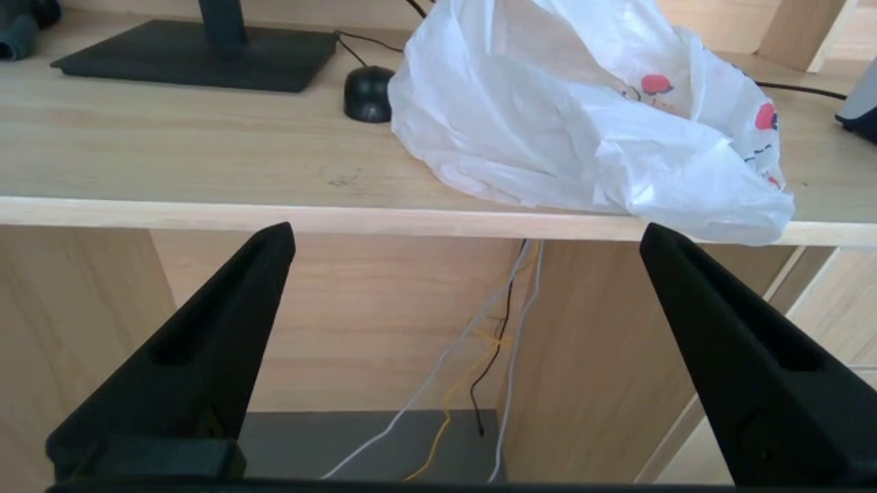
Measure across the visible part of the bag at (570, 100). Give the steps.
True span ≈ 28.5 cm
Edge pixels: (399, 68), (778, 139)
Span in the image = √((778 - 399)² + (139 - 68)²) = 386 px
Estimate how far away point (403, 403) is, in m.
1.062
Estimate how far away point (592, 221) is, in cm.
26.7
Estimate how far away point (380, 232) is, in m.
0.269
